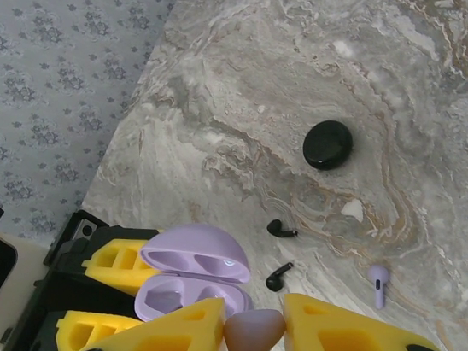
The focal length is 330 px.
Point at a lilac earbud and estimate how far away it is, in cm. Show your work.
Location: (379, 274)
Edge pixels: (378, 266), (378, 308)
Size in the image = 308 − 266 = 42 px
True size ≈ 3.3 cm
Depth = focal length × true size ÷ size in the image = 330 × 3.3 ÷ 42 = 25.9 cm
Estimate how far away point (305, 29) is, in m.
0.401
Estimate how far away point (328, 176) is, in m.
0.323
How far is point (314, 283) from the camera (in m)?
0.299
